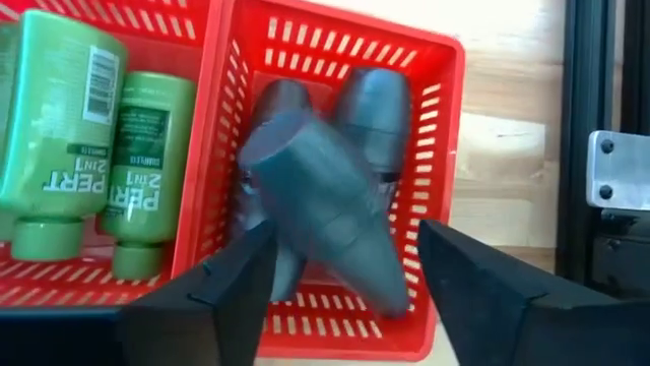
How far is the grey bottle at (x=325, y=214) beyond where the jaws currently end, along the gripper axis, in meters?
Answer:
0.011 meters.
